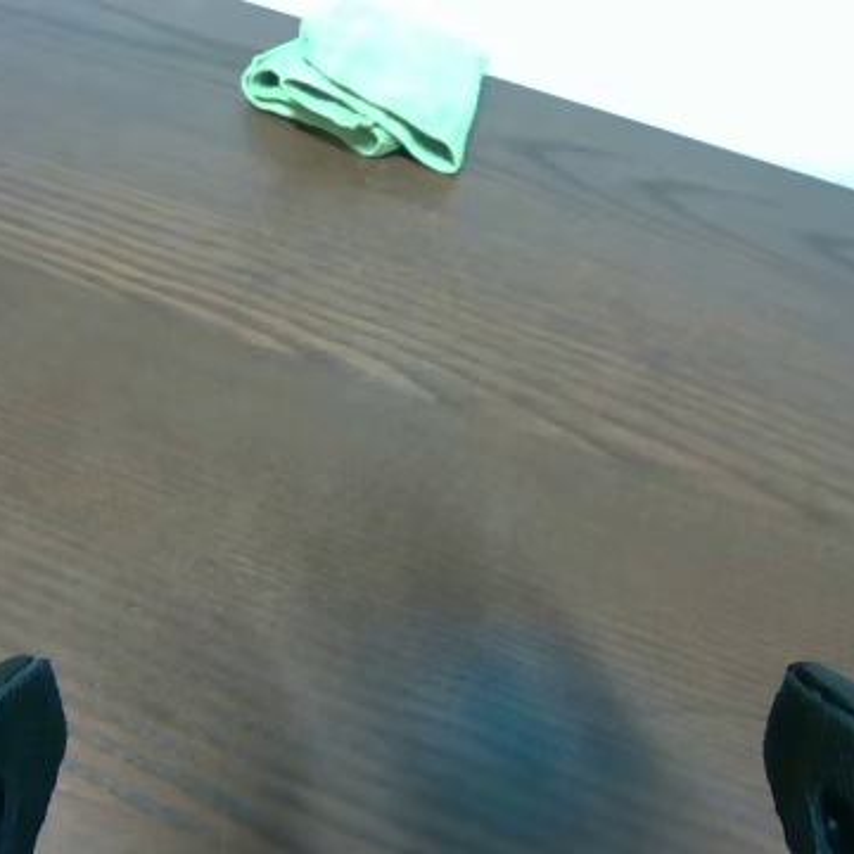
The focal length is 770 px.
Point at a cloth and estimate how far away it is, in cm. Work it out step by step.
Position in the image: (373, 79)
Edges: (286, 43), (471, 123)
Size in the image = sqrt((471 - 286)^2 + (123 - 43)^2) = 202 px
True size: about 11.6 cm
Distance = focal length * true size / size in the image = 770 * 11.6 / 202 = 44.2 cm
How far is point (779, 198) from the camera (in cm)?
52.3
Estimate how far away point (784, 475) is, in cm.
33.4
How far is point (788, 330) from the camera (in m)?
0.41
